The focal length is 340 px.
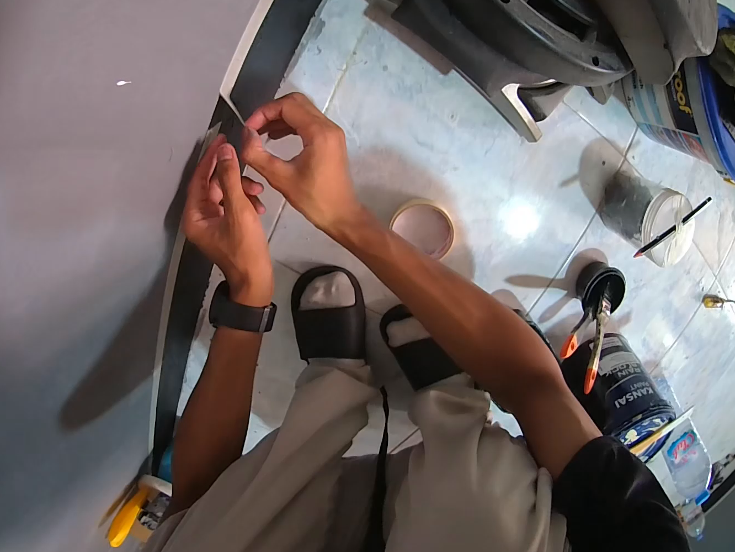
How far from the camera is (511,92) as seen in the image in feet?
0.96

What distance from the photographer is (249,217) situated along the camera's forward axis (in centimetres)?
27.4

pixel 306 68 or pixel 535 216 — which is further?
pixel 535 216

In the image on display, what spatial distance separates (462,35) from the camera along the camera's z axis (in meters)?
0.25

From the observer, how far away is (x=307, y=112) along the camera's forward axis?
0.865ft

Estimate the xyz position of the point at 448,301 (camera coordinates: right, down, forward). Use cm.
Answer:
(7.2, 2.3, 29.7)

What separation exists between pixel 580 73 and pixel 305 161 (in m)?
0.27

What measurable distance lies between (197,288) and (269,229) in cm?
16.1

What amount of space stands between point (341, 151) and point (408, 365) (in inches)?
13.19

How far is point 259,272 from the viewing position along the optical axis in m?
0.30

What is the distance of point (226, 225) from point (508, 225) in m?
0.35

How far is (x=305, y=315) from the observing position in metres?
0.48

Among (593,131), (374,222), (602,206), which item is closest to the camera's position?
(374,222)

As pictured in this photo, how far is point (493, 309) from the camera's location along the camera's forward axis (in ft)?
0.96

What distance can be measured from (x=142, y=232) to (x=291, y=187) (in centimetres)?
14.2

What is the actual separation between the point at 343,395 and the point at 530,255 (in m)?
0.31

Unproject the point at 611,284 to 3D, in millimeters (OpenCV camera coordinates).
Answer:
(360, 19, 406)

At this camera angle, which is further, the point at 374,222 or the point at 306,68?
the point at 306,68

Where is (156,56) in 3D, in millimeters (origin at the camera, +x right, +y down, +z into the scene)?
(-132, -142, 154)

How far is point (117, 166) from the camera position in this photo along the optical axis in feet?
0.60

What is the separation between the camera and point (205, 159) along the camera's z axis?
0.28 metres

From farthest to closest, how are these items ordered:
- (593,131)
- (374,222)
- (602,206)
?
(602,206) → (593,131) → (374,222)
